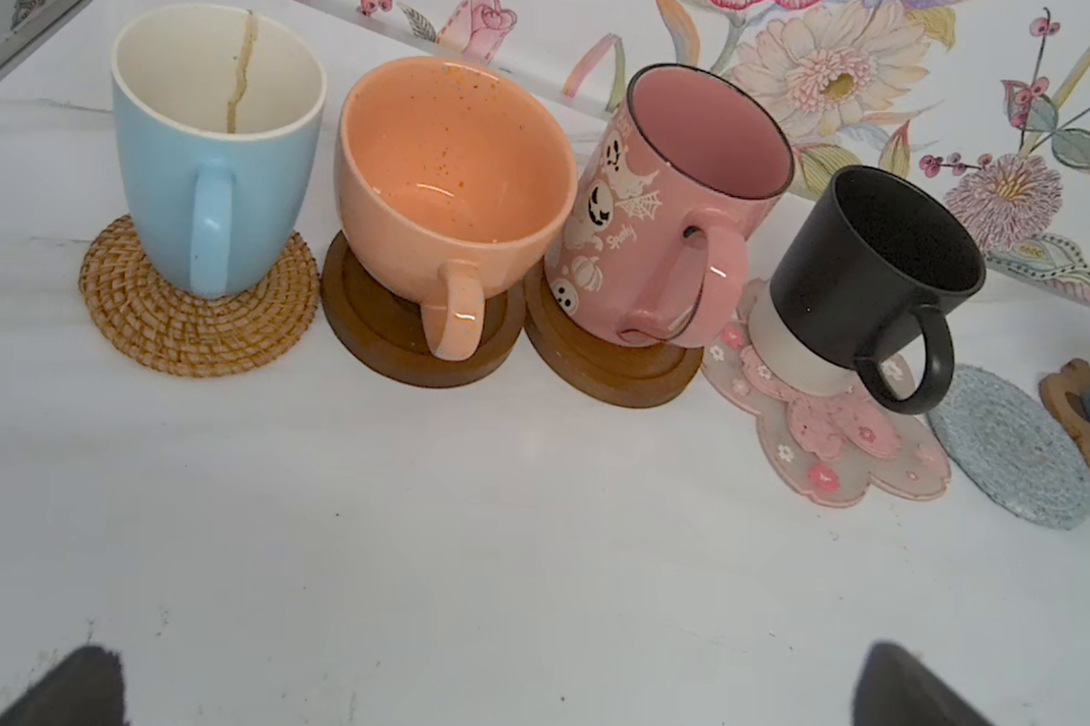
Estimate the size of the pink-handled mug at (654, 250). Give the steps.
Actual span ≈ 13.8 cm
Opposite edges: (614, 342), (729, 84)
Apparent span = √((729 − 614)² + (342 − 84)²) = 282 px
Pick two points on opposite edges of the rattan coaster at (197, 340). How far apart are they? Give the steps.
Actual span ≈ 10.4 cm
Opposite edges: (80, 289), (314, 312)
Apparent span = √((314 − 80)² + (312 − 289)²) = 235 px
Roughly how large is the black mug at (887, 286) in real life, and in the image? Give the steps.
Actual span ≈ 10.7 cm
Opposite edges: (839, 365), (940, 203)
Apparent span = √((940 − 839)² + (365 − 203)²) = 191 px
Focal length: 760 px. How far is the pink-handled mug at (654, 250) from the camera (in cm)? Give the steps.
Depth = focal length × actual span / apparent span = 760 × 13.8 / 282 = 37.2 cm
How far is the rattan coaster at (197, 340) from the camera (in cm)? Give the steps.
Depth = focal length × actual span / apparent span = 760 × 10.4 / 235 = 33.6 cm
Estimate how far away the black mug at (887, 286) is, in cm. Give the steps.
Depth = focal length × actual span / apparent span = 760 × 10.7 / 191 = 42.6 cm
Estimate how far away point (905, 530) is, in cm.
40.5
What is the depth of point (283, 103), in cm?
34.6
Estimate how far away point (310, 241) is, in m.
0.411
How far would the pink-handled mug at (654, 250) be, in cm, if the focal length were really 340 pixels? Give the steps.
Depth = focal length × actual span / apparent span = 340 × 13.8 / 282 = 16.6 cm
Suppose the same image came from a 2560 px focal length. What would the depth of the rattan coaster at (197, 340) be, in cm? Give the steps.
Depth = focal length × actual span / apparent span = 2560 × 10.4 / 235 = 113.3 cm
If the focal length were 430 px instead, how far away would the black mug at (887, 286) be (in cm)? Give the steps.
Depth = focal length × actual span / apparent span = 430 × 10.7 / 191 = 24.1 cm
